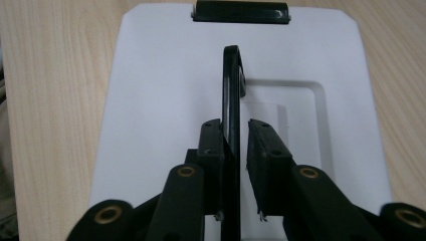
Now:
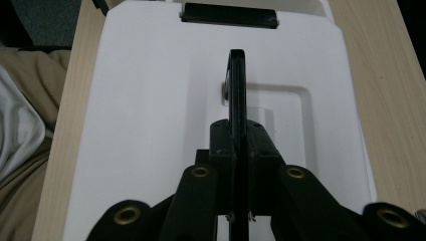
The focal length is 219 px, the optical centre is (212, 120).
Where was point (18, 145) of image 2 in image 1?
out of view
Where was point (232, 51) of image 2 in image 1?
moved
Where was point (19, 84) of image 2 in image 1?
out of view
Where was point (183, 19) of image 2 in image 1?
moved
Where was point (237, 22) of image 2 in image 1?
moved
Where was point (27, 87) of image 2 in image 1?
out of view
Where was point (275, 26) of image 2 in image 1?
moved
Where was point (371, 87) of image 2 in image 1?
out of view
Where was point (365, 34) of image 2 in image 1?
out of view
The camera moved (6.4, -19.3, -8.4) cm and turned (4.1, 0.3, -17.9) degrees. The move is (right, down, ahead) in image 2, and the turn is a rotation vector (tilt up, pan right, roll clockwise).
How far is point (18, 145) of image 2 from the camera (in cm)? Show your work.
In image 1: out of view, so can't triangulate
Depth by eye ≈ 35.0 cm
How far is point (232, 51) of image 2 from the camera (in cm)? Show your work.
In image 1: it moved, so can't triangulate
Depth by eye ≈ 9.8 cm
